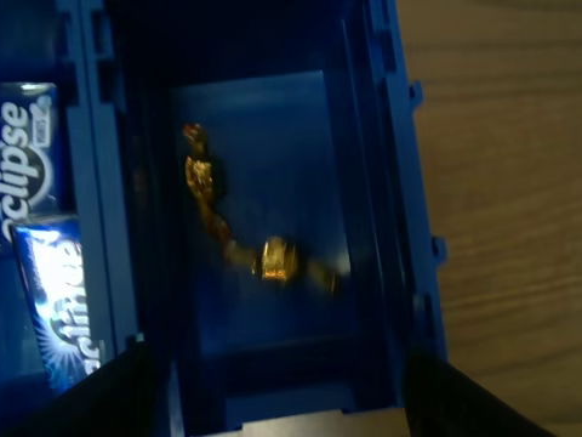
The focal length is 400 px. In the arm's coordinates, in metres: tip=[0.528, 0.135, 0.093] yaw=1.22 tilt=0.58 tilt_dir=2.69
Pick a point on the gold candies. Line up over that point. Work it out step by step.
Gold candies: at (278, 260)
Where the gripper would land: (271, 300)
Gap right in the image: about 0.002 m
Gap up in the image: about 0.020 m
Image right, in the arm's axes = (cos(yaw), sin(yaw)) = (cos(1.22), sin(1.22)) = (0.344, 0.939)
Image up, in the arm's axes = (-sin(yaw), cos(yaw)) = (-0.939, 0.344)
Move = gap right * image right + gap up * image up = 0.002 * (0.344, 0.939) + 0.020 * (-0.939, 0.344) = (-0.018, 0.009) m
Goal = tip + move = (0.528, 0.135) + (-0.018, 0.009) = (0.510, 0.144) m
Length of the move = sqrt((-0.018)^2 + 0.009^2) = 0.02012 m
Lined up before moving (within 0.02 m)? 0.02012 >= 0.02, so no
